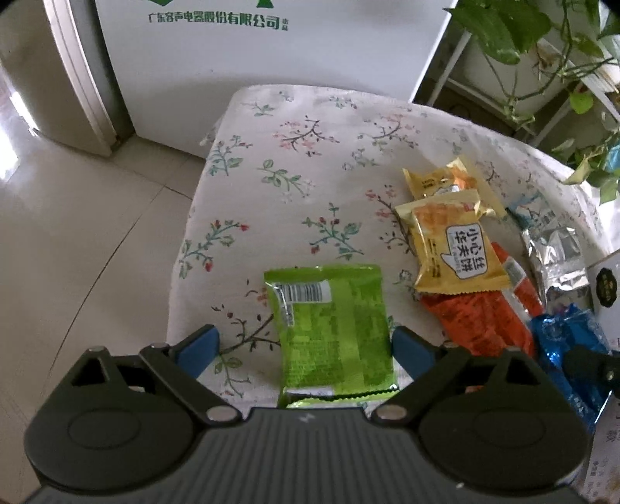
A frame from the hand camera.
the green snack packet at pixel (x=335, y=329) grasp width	2.2 inches
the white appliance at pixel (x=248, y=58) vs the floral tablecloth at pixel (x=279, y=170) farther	the white appliance
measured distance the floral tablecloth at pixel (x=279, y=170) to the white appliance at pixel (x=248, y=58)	8.1 inches
